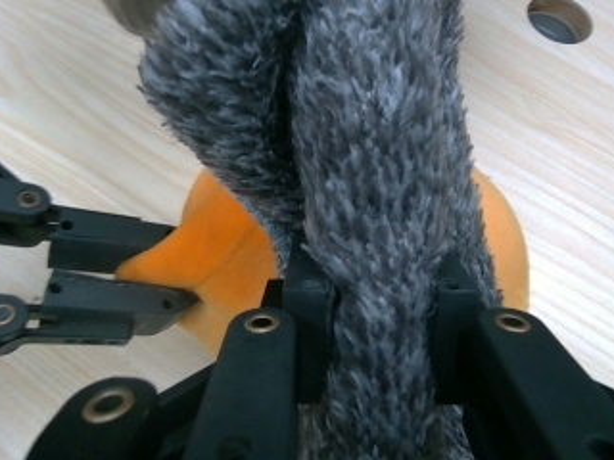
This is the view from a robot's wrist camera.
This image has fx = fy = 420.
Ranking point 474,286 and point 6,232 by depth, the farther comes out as point 6,232.
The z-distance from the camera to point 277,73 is 69 mm.
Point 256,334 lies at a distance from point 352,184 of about 29 mm.
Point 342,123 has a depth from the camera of 67 mm.
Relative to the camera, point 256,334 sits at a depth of 69 mm.
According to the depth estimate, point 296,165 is 81 mm from the camera.
